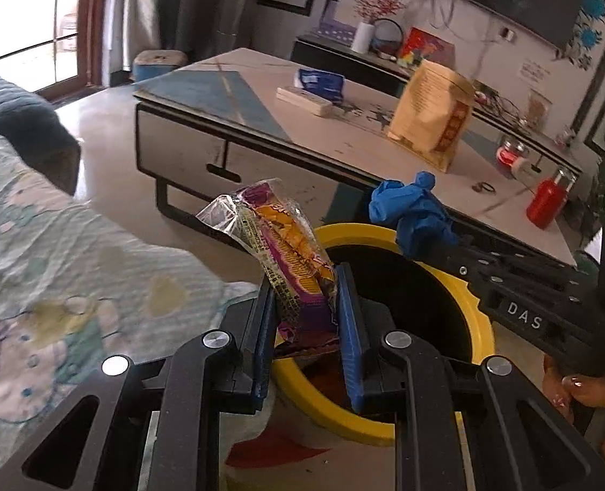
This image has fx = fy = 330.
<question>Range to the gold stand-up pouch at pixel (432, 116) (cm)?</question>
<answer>73.0cm, roughly.</answer>
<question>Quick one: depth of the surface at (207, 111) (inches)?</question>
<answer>Estimated at 28.8in.</answer>
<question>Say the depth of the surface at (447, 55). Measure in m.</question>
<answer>I'd say 1.732m.</answer>
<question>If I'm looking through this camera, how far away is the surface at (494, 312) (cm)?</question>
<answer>Looks like 13.7cm.</answer>
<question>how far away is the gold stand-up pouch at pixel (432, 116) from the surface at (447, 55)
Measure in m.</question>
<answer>About 1.479m apart.</answer>
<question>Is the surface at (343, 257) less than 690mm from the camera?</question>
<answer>Yes.</answer>
